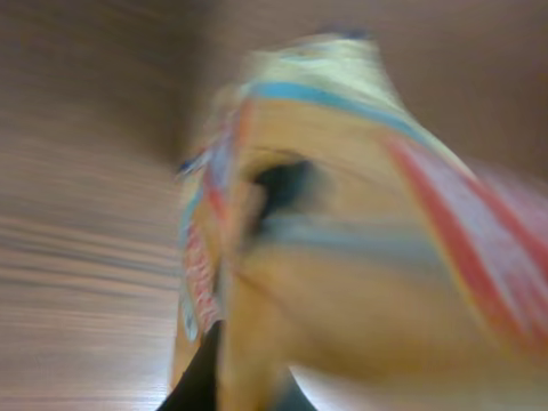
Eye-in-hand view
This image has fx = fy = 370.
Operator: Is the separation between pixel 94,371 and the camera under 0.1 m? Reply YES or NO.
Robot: NO
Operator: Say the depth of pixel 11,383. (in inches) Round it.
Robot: 8 in
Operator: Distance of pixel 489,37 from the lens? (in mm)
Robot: 402 mm
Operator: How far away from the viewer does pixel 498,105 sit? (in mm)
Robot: 411 mm
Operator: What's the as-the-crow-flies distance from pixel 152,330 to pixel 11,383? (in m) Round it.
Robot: 0.09 m
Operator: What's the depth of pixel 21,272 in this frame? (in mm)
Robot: 204 mm
